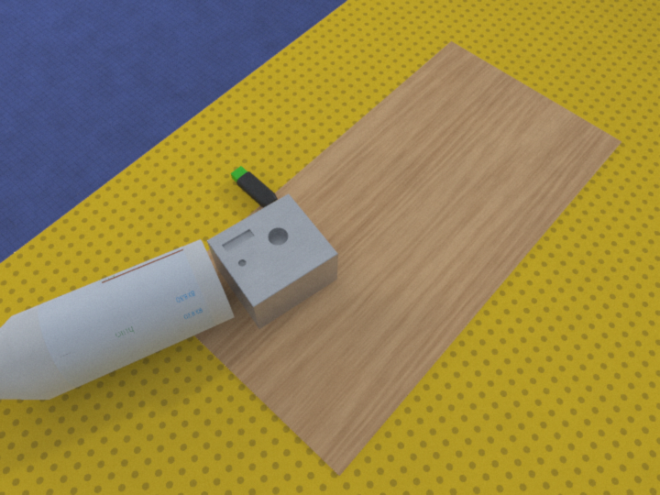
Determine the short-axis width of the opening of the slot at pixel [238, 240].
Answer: Approximately 8 millimetres
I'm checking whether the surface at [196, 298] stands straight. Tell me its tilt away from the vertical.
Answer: Approximately 49°
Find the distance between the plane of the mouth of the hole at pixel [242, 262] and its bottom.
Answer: Approximately 4 millimetres
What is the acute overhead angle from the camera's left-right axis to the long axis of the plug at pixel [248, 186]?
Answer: Approximately 45°
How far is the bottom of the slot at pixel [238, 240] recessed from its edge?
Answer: Approximately 3 millimetres
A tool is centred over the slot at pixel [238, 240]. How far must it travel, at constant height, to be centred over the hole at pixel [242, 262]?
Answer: Approximately 21 millimetres
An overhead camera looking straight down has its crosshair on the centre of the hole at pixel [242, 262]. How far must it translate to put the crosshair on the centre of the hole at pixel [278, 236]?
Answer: Approximately 36 millimetres
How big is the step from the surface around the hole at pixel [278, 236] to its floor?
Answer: Approximately 11 millimetres
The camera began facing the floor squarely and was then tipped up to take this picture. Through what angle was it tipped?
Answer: Approximately 29°
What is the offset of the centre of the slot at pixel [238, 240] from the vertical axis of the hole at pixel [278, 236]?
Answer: Approximately 32 millimetres
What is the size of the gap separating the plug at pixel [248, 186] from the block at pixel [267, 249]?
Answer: Approximately 22 millimetres
